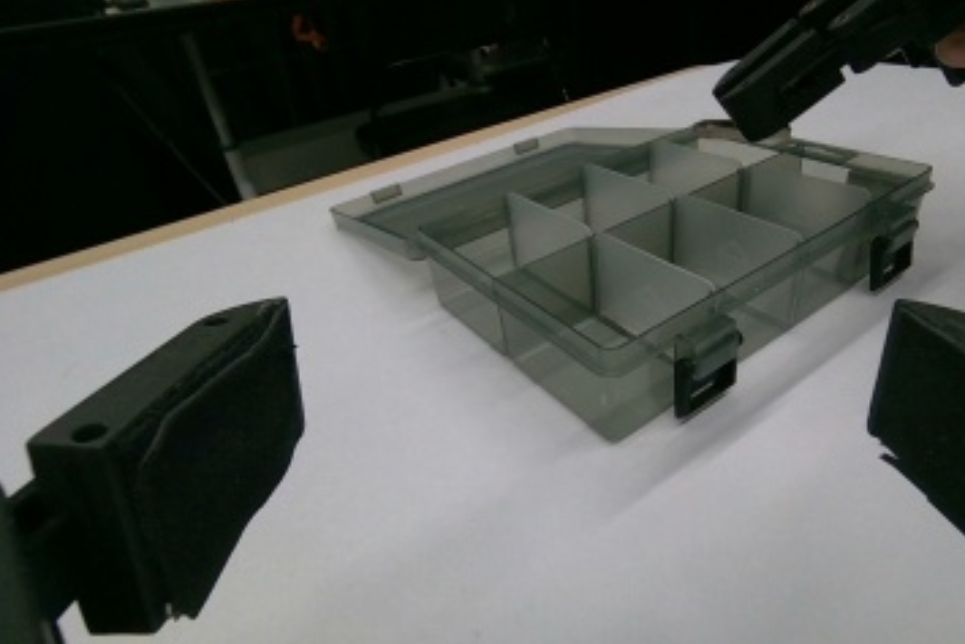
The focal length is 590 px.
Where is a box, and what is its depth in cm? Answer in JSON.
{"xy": [637, 256], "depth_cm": 22.1}
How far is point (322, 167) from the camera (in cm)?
150.3
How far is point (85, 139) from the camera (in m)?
1.424
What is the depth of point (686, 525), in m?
0.172
